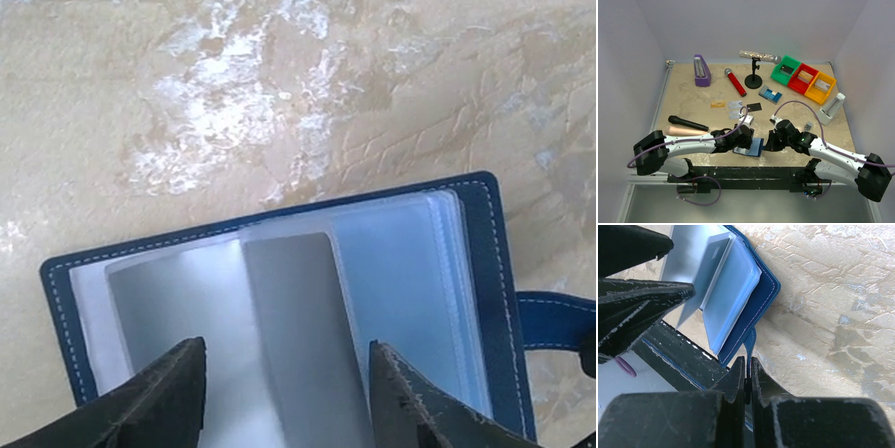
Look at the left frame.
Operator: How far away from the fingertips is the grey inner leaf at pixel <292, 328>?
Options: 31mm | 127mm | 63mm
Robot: 31mm
